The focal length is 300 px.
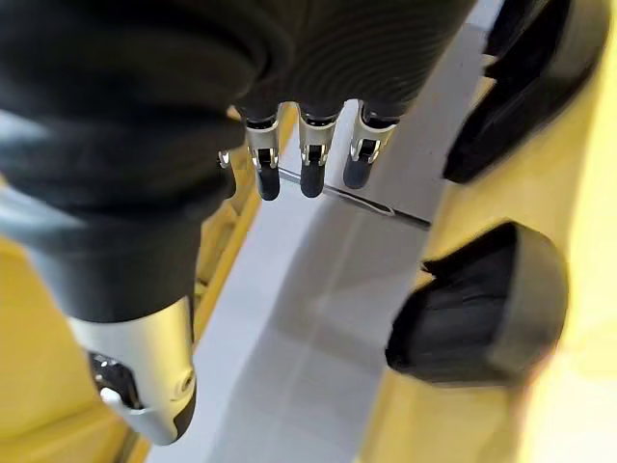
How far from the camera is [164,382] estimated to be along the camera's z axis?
8.2cm

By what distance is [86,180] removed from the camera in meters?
0.052

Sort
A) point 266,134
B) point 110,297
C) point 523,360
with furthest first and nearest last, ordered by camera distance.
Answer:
1. point 523,360
2. point 266,134
3. point 110,297

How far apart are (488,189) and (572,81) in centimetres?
16.1

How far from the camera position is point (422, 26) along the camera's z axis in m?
0.064

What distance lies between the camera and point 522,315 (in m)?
0.234

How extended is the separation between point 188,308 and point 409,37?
0.082 meters

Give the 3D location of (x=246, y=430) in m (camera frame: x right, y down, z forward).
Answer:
(-0.130, 0.501, 0.832)

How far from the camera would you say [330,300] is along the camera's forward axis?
894mm

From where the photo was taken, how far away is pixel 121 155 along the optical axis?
5.1 cm

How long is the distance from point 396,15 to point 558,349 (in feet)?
0.909

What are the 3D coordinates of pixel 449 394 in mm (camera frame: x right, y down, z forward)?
(175, 166, 345)

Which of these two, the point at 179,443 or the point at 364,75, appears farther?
the point at 179,443

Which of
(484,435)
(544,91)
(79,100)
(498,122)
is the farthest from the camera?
(498,122)

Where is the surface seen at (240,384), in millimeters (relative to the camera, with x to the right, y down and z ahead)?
(-150, 387, 858)

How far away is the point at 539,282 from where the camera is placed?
24.0 cm

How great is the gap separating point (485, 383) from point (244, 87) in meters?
0.324

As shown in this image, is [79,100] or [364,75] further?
[364,75]

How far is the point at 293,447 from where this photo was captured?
32.22 inches

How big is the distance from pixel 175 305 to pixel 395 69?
7.9cm

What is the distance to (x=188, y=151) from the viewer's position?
57mm

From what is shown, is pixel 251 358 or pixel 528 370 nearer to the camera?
pixel 528 370

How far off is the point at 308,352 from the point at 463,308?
59.3cm
